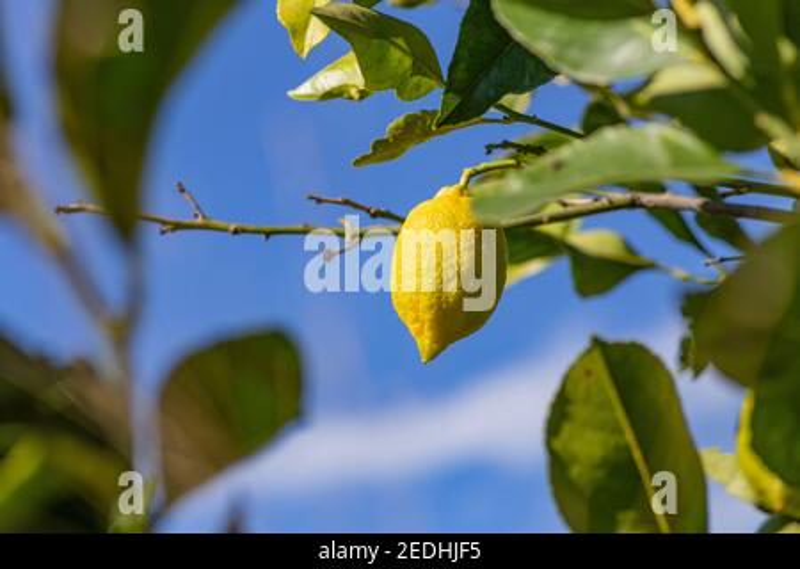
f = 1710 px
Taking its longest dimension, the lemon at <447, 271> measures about 3.7 in.
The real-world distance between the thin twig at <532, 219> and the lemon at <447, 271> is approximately 3.8 in.
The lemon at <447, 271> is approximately 2.4 in in width.
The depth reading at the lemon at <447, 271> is 36.6 in.
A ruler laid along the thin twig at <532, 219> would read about 16.0 in.
